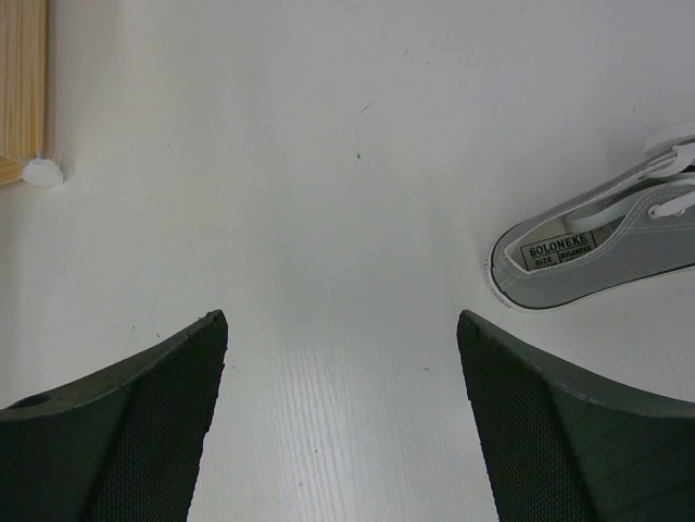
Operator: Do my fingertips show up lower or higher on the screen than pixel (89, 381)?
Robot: higher
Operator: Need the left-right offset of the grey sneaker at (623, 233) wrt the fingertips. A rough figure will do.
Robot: 17 cm to the right
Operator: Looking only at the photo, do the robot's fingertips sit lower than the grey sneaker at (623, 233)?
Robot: yes
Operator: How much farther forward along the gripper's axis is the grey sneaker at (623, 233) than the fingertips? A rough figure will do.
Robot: 10 cm
